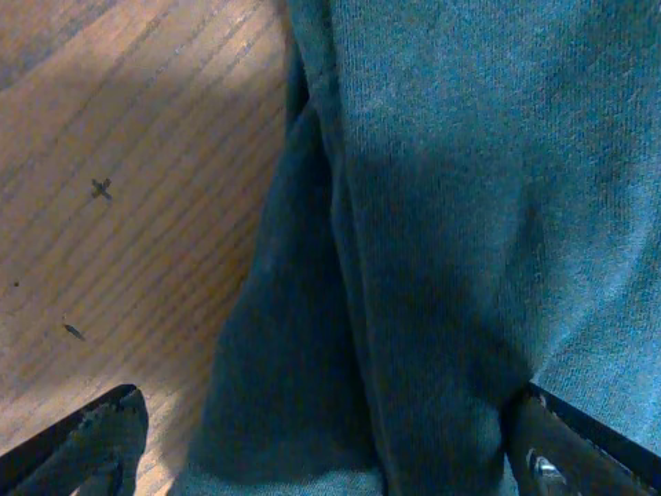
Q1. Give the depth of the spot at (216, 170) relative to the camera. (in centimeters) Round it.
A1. The estimated depth of the spot at (216, 170) from the camera is 11cm.

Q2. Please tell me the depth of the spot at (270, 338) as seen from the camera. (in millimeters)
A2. Relative to the camera, the spot at (270, 338) sits at a depth of 103mm.

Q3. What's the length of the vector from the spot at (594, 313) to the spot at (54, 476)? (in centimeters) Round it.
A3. The straight-line distance between the spot at (594, 313) and the spot at (54, 476) is 11cm.

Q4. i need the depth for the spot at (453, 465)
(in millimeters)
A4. From the lens, the spot at (453, 465) is about 95mm away.

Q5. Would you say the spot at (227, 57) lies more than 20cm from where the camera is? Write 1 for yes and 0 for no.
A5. 0

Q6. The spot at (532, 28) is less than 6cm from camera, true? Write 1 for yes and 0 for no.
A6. 0

